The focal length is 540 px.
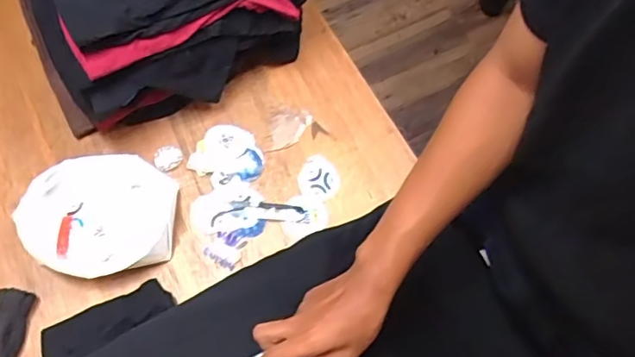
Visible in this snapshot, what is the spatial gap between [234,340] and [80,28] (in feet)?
1.362

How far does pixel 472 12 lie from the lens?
190.1cm

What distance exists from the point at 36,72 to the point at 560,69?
29.87 inches

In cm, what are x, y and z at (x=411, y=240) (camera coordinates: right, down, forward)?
(9.0, 5.9, 51.2)

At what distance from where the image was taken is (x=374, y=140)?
0.820 m

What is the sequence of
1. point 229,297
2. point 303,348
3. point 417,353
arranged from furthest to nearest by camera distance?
point 417,353 → point 229,297 → point 303,348

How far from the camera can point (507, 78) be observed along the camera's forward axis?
46.2cm

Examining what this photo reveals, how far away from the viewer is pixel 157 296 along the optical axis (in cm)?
69.7

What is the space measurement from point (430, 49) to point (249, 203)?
4.129 ft

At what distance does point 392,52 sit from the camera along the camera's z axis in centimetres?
183.4

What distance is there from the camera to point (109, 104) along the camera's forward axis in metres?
0.726

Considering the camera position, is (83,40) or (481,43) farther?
(481,43)

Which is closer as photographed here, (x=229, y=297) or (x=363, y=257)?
(x=363, y=257)

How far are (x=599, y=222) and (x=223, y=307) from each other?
1.288ft

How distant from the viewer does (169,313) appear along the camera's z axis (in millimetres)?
612

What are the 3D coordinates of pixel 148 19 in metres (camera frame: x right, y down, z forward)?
(-0.216, -0.204, 0.691)

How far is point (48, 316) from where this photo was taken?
708 millimetres

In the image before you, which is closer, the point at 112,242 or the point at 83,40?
the point at 83,40

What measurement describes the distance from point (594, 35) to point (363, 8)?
1.665m

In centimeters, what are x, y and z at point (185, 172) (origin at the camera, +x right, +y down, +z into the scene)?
(-19.3, -0.8, 78.7)

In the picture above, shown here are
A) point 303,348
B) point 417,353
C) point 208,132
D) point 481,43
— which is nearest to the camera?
point 303,348

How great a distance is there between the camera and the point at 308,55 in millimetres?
874

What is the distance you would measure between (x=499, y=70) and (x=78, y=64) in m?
0.497
